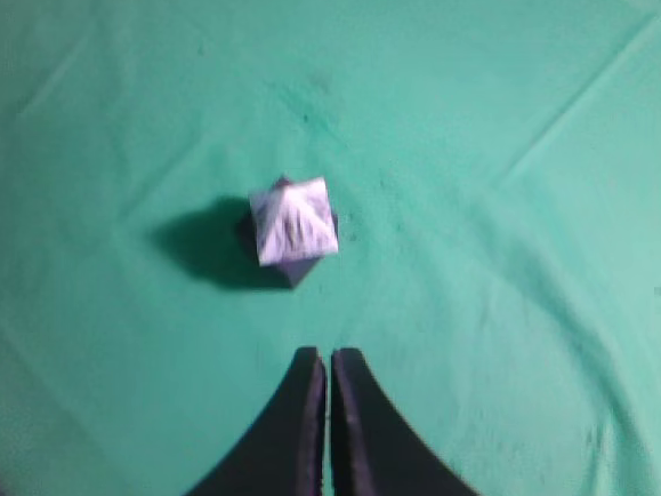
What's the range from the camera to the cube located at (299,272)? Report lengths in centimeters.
45.3cm
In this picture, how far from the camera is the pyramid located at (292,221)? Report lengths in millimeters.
408mm
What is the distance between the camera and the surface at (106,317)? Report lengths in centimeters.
47.0cm
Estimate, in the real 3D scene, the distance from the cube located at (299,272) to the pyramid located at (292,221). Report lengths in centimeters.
6.0cm
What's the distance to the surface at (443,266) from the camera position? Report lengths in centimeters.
50.2cm
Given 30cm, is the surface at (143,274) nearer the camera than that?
no
